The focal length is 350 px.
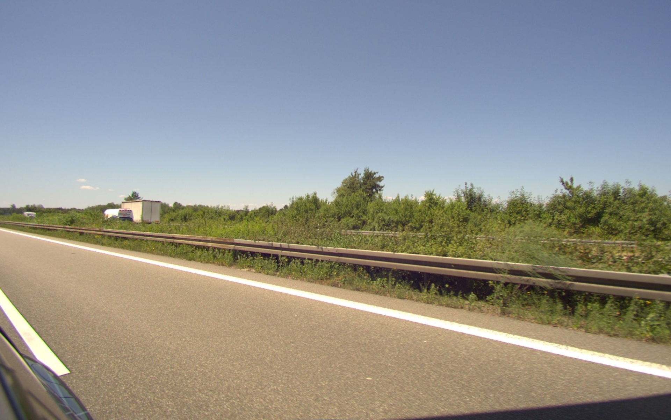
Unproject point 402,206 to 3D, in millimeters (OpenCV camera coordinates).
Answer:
(7205, -213, 34894)

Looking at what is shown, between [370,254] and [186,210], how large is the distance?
72497 mm

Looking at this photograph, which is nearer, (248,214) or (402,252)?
(402,252)

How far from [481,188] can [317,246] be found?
95.9ft

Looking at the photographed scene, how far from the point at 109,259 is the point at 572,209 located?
30.8 m

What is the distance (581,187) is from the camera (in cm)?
2670

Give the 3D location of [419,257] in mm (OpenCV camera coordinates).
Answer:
(1591, 845, 6229)

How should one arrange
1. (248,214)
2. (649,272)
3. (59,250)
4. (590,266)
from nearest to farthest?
(649,272) < (590,266) < (59,250) < (248,214)

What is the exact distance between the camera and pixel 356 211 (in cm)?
3884

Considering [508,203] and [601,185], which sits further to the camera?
[508,203]

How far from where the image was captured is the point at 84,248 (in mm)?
15416

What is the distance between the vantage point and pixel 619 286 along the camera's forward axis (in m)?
4.42

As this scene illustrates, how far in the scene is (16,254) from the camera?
13.5 metres

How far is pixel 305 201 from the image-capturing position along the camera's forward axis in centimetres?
4367

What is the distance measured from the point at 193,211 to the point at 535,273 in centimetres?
7337

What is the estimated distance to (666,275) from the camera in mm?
4192

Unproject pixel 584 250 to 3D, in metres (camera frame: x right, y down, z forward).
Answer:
(4.08, 0.65, 5.60)

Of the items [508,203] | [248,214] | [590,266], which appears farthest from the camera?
[248,214]

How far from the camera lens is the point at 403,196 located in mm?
34350

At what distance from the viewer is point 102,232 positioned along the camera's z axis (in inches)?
721

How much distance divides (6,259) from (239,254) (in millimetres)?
8488

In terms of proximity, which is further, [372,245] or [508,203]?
[508,203]

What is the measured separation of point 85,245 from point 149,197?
32.8 m
